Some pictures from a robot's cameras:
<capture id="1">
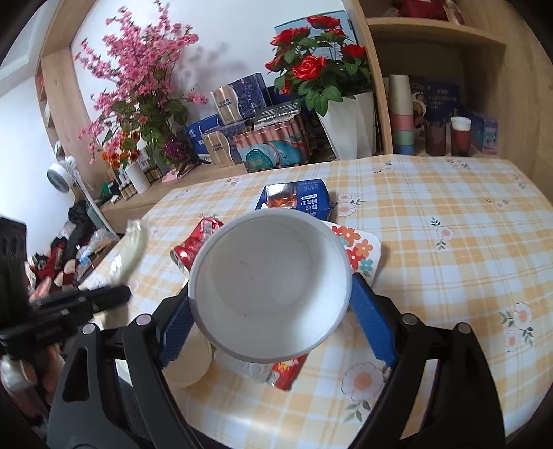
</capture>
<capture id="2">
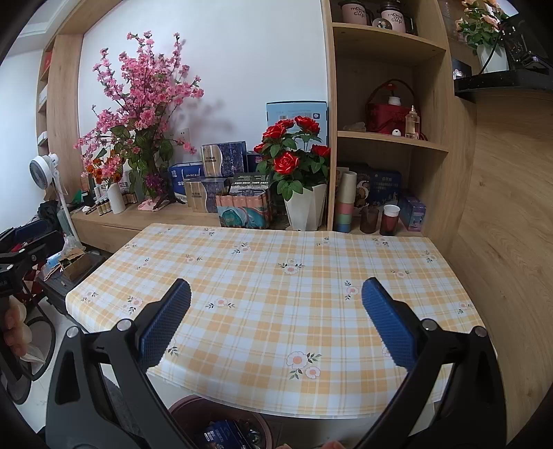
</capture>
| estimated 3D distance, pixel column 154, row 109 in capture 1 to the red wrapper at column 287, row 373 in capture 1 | 44.9 inches. |
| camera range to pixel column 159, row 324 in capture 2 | 2.9 inches. |
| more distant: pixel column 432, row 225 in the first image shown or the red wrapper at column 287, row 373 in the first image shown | Pixel column 432, row 225 in the first image shown. |
